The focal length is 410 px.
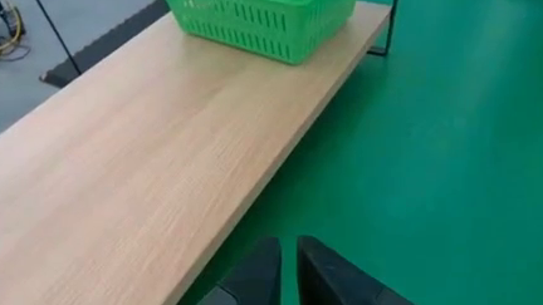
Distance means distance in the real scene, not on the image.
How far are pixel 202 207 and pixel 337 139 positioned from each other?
14.7 cm

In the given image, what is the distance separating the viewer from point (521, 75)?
37.9 centimetres

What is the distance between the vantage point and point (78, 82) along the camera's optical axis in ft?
1.065

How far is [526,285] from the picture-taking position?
0.777ft

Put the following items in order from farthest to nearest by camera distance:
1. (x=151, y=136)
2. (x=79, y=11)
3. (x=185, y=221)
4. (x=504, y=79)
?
(x=79, y=11) > (x=504, y=79) > (x=151, y=136) > (x=185, y=221)

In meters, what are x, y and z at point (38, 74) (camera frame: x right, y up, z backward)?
(-1.295, 0.433, -2.211)

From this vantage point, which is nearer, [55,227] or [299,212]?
[55,227]

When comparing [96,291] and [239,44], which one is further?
[239,44]

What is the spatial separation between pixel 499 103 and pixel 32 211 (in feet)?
1.192

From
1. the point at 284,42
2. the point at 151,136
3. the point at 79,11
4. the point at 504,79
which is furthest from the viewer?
the point at 79,11

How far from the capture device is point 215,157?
25.6 centimetres

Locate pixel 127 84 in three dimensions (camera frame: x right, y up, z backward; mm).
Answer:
(-113, 53, -317)

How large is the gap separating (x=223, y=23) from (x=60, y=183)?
17.6 centimetres

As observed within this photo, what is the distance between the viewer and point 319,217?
28.0 cm

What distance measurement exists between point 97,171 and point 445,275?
0.736 feet

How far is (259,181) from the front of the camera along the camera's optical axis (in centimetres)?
24.2

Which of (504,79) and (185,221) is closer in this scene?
(185,221)

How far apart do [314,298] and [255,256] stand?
16mm

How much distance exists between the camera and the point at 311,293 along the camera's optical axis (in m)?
0.085

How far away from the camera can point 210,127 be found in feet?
0.907

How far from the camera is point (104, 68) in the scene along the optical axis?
337 millimetres

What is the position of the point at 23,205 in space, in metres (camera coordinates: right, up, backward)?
(-0.151, -0.032, -0.235)

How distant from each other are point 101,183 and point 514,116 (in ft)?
1.051
